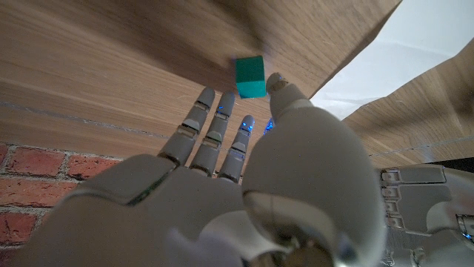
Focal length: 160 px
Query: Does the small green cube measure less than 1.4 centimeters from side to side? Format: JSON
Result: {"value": false}
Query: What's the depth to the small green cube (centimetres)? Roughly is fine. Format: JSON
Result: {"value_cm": 15}
